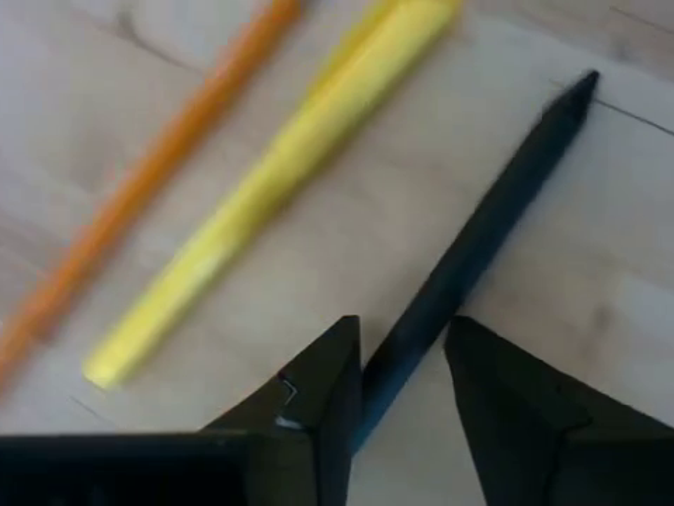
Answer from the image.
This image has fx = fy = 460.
The displacement from the fingertips to the orange pencil in the end-effector frame is 10cm left, 0cm up and 1cm forward.
To be level with the yellow pen @ (392, 37), the gripper must still advance 2cm.
In the eye-in-hand camera, the up/down gap between the gripper's aim and the black pen @ (435, 304) is 1cm up.
